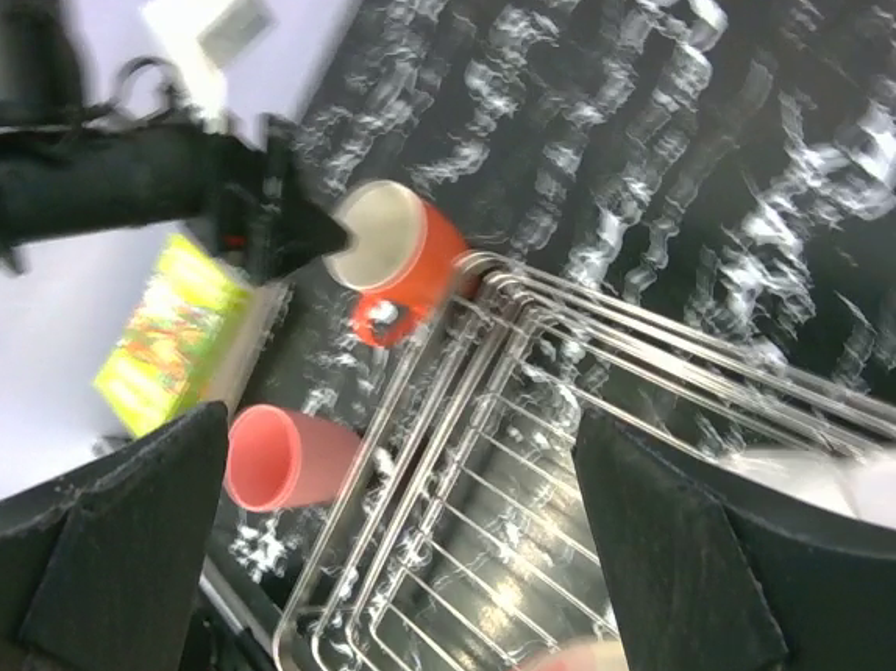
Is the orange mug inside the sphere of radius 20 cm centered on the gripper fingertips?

No

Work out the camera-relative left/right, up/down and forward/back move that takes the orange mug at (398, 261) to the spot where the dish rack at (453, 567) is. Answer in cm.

4.2 cm right; 23.2 cm down; 1.2 cm forward

